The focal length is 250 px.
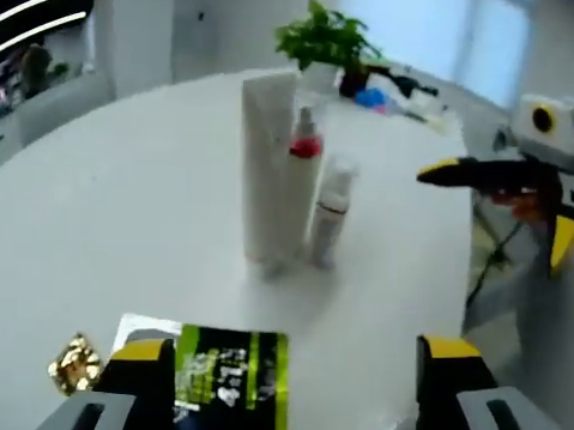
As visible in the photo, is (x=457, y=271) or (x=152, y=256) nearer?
(x=152, y=256)

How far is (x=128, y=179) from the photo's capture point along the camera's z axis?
37.0 centimetres

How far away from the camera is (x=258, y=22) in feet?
6.65

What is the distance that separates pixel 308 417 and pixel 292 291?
12.5 cm

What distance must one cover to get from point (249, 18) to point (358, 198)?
8.679 ft

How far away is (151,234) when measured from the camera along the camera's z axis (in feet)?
0.93

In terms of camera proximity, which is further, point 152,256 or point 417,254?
point 417,254

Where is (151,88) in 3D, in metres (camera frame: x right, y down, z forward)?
(-1.456, -1.402, 2.228)

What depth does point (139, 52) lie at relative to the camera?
184.8 cm

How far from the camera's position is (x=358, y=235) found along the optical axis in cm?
31.9

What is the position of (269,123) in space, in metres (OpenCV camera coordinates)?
(-0.011, -0.057, 0.151)

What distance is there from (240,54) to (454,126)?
231.1 centimetres

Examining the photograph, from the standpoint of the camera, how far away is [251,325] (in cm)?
21.3

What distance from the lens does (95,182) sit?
0.36 metres

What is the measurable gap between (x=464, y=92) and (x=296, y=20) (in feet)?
5.30

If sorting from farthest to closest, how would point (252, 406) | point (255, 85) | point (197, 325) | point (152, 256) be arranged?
point (152, 256), point (197, 325), point (252, 406), point (255, 85)

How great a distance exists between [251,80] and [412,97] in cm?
121.6

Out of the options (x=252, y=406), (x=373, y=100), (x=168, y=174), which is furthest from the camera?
(x=373, y=100)

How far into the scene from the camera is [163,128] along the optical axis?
53.6 centimetres

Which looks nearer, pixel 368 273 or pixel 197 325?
pixel 197 325

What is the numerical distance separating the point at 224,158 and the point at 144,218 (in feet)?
0.61

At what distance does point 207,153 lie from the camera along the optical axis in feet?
1.46

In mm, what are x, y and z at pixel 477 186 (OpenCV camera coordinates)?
(191, -32, 202)
